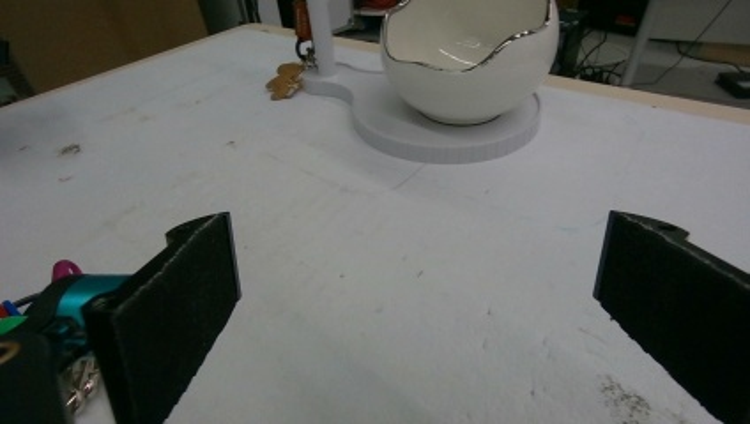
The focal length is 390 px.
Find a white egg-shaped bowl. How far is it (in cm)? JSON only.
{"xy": [467, 48], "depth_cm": 34.5}
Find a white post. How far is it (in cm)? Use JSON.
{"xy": [315, 18], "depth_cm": 37.8}
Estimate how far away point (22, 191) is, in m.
0.311
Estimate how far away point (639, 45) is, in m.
1.449
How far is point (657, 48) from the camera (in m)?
2.047
